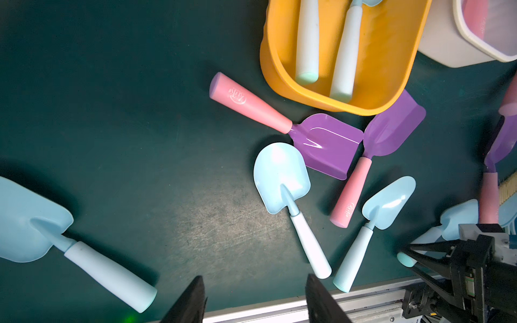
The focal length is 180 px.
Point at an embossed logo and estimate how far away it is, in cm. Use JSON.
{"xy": [237, 97], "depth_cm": 18.8}
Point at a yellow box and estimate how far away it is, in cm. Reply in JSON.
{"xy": [394, 21], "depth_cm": 21.1}
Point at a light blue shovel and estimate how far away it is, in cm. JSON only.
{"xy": [280, 176], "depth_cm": 23.8}
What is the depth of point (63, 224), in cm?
18.8
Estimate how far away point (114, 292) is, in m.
0.201
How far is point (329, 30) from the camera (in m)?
0.228
